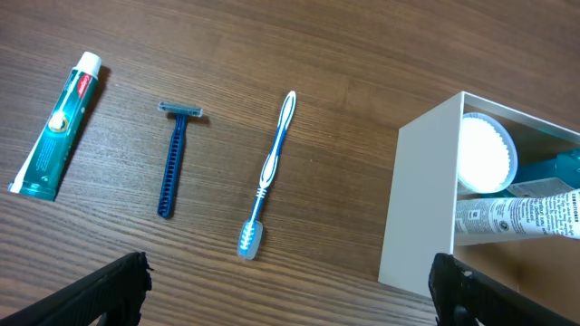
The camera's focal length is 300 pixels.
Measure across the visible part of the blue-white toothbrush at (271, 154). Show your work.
Physical size ≈ 17.9 cm
Edge pixels: (245, 258), (286, 96)
Size in the image = √((286 - 245)² + (258 - 96)²) = 167 px
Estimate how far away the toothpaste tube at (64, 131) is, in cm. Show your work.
Physical size ≈ 13.7 cm
Edge pixels: (30, 195), (100, 65)
Size in the image = √((100 - 30)² + (195 - 65)²) = 148 px
Depth = focal length × physical size / size in the image = 300 × 13.7 / 148 = 27.8 cm
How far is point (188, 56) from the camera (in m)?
0.327
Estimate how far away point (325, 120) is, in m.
0.344
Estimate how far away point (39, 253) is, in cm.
25.5
